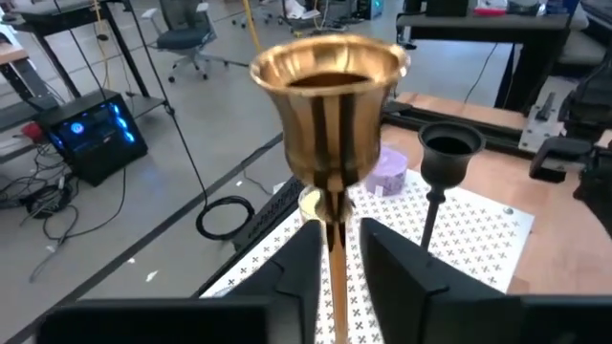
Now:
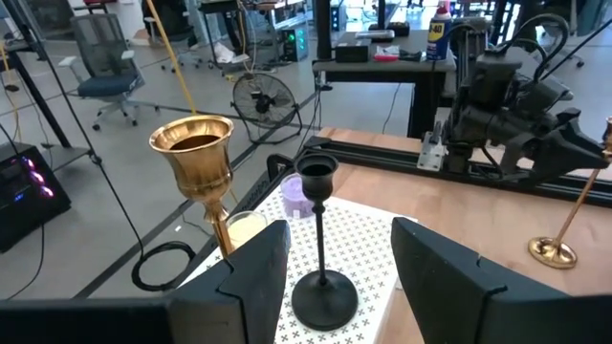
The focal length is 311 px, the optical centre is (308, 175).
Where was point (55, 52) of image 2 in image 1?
[139, 4]
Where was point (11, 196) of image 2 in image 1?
[101, 138]
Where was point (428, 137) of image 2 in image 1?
[536, 111]
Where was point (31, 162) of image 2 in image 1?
[116, 109]
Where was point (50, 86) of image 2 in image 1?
[133, 38]
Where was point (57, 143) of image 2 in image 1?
[138, 92]
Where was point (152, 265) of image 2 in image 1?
[214, 215]
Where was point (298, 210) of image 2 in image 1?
[382, 187]
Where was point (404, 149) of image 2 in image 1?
[501, 124]
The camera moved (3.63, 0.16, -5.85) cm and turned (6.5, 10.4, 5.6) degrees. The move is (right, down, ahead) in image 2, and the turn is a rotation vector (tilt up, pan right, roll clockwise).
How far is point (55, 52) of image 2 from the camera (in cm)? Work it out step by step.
In image 1: (139, 4)
Lens distortion: small
Without the rotation = (139, 4) rotated by (-6.5, -10.4, -5.6) degrees = (53, 50)
Disparity in x = 53 − 55 = -2 px, too small to triangulate
Depth by eye ≈ 379.1 cm
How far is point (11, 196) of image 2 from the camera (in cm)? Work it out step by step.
In image 1: (101, 138)
Lens distortion: small
Without the rotation = (101, 138) rotated by (-6.5, -10.4, -5.6) degrees = (7, 197)
Disparity in x = 7 − 11 = -4 px, too small to triangulate
Depth by eye ≈ 181.0 cm
